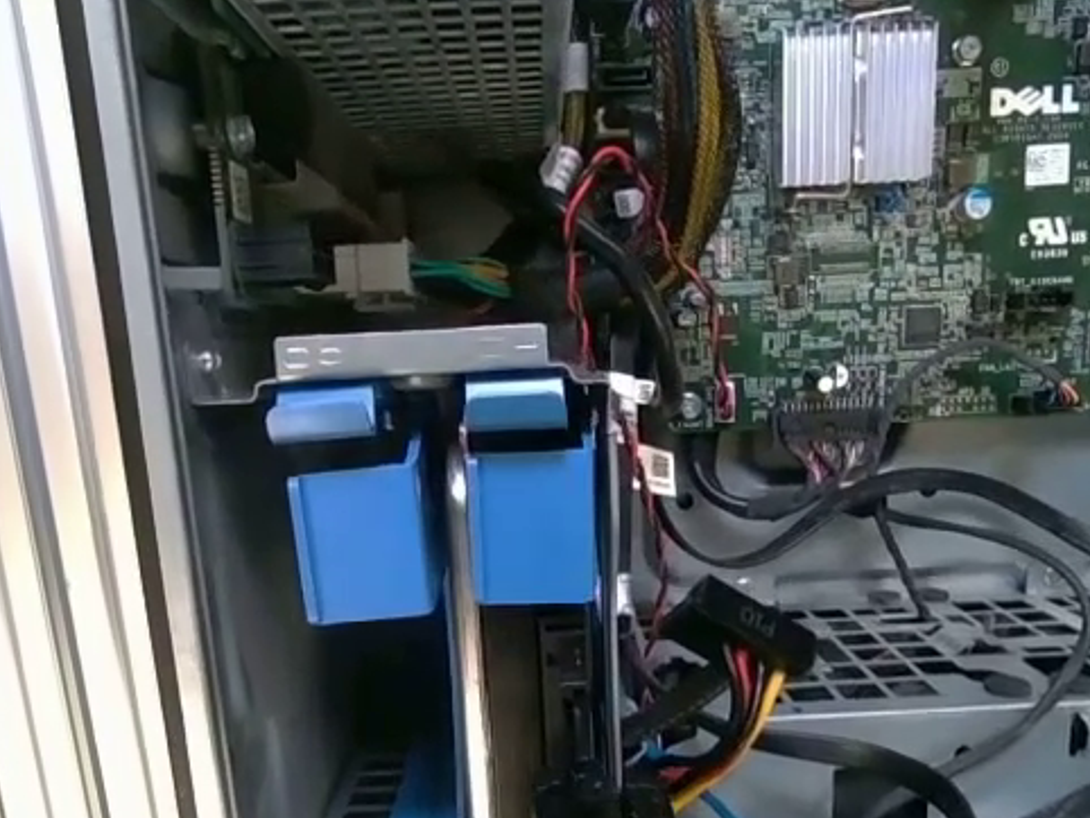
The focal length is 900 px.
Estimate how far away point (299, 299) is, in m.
0.170
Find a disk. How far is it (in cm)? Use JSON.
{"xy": [530, 520], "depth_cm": 15.2}
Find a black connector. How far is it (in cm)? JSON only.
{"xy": [738, 633], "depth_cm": 15.5}
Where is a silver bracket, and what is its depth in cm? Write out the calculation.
Position in the image: (405, 353)
Opposite edges: (186, 373), (550, 354)
Apparent span = sqrt((550 - 186)^2 + (373 - 354)^2) = 364 px
True span: about 5.9 cm
Distance from the camera = focal length * true span / apparent span = 900 * 5.9 / 364 = 14.6 cm
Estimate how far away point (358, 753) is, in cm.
25.7
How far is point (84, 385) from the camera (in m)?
0.294
